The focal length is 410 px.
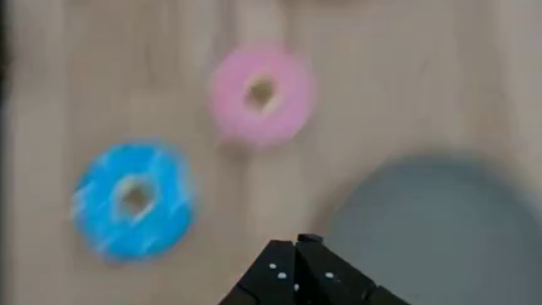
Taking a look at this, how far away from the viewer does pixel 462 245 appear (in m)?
0.324

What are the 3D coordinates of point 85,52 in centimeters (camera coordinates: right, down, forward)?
(-14.6, -7.9, 31.8)

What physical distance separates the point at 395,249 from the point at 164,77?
0.743ft

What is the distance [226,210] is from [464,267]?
194 millimetres

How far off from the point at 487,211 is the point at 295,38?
21.3 centimetres

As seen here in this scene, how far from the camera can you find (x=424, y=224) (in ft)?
1.060

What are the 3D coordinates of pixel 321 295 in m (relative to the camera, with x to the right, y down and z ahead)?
(0.009, 0.026, 0.073)

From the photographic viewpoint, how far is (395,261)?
0.314 metres

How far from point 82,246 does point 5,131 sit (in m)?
0.105

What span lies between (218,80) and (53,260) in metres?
0.178

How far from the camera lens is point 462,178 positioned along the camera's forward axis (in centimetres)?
34.0

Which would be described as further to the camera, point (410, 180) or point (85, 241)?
point (410, 180)

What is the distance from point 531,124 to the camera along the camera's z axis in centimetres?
36.4

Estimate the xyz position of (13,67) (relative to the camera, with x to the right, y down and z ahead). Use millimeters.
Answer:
(-199, -66, 307)

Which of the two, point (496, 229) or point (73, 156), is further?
point (496, 229)

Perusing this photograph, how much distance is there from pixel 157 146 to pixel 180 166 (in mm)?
36

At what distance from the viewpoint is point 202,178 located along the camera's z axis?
310 mm

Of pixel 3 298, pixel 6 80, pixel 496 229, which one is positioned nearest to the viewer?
pixel 3 298

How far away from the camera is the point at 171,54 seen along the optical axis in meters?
0.328

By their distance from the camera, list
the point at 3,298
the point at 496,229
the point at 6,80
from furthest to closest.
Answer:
the point at 496,229 > the point at 6,80 > the point at 3,298

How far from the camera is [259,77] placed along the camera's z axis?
1.003 feet

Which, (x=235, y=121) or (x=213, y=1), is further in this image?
(x=213, y=1)

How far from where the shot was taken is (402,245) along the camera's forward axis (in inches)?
12.50
